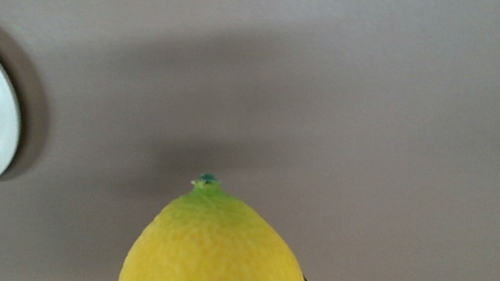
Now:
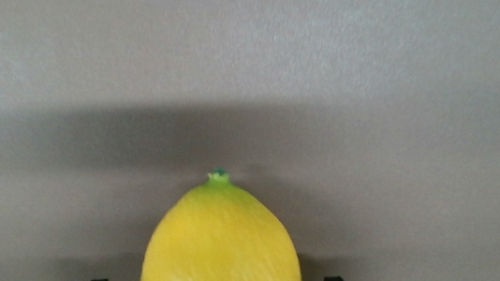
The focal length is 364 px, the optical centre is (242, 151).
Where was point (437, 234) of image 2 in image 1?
[395, 186]
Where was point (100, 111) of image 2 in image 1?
[254, 140]
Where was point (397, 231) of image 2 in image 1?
[378, 185]
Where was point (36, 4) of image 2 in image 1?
[228, 98]
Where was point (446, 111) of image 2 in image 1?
[399, 138]
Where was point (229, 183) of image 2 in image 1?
moved
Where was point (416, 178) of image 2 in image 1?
[386, 164]
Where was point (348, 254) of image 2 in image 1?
[357, 195]
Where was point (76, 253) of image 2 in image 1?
[243, 195]
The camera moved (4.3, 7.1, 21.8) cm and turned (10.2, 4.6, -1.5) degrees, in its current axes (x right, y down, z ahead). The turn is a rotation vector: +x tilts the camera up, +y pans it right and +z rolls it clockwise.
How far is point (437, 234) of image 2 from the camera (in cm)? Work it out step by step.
In image 1: (395, 186)
Lens distortion: small
Without the rotation = (395, 186) rotated by (-10.2, -4.6, 1.5) degrees = (364, 255)
Shift in x = 364 - 437 = -73 px
Pixels from centre = 364 - 242 = 122 px
Depth = (focal length · move right - pixels from centre · move ahead) / shift = (364 · 4.3 - 122 · 21.8) / (-73) = (1565.2 - 2659.6) / (-73) = -1094.4 / (-73) = 15.0 cm
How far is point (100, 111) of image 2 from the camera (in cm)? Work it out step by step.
In image 1: (254, 140)
Lens distortion: small
Without the rotation = (254, 140) rotated by (-10.2, -4.6, 1.5) degrees = (224, 205)
Shift in x = 224 - 100 = 124 px
Pixels from centre = 224 - 242 = -18 px
Depth = (focal length · move right - pixels from centre · move ahead) / shift = (364 · 4.3 - (-18) · 21.8) / 124 = (1565.2 - (-392.4)) / 124 = 1957.6 / 124 = 15.8 cm
